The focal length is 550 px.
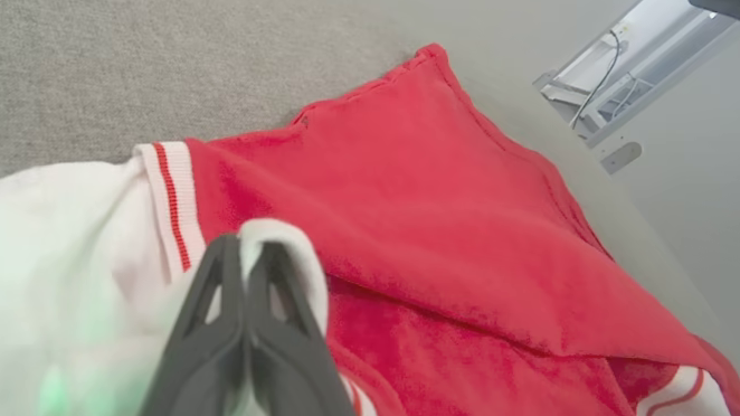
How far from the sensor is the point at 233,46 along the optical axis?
9.39 inches

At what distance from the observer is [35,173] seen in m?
0.132

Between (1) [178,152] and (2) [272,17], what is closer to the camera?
(1) [178,152]

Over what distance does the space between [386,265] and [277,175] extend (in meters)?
0.050

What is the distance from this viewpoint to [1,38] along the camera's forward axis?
0.509 ft

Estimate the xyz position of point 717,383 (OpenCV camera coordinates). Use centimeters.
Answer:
(16.1, 8.2, 30.5)

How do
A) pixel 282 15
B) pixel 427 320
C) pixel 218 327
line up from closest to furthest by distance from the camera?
1. pixel 218 327
2. pixel 427 320
3. pixel 282 15

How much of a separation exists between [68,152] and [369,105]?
0.160 meters

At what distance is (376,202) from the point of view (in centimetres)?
23.0

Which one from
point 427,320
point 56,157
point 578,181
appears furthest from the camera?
point 578,181

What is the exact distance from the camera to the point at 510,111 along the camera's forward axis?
1.452ft

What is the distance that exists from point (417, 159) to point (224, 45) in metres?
0.107

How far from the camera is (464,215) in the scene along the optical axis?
25.8 centimetres

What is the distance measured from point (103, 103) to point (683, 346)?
287 millimetres

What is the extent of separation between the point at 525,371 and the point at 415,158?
0.102 m

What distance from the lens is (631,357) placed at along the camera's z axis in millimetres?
291

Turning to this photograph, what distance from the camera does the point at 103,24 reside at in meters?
0.191

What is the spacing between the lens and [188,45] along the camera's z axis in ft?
0.714

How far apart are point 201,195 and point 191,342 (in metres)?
0.096

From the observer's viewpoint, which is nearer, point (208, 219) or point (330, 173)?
point (208, 219)

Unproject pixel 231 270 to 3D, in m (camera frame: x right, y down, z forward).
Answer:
(-0.021, 0.010, 0.085)

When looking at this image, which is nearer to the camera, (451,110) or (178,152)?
(178,152)

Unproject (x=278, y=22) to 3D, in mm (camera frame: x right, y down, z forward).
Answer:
(-47, -96, 279)
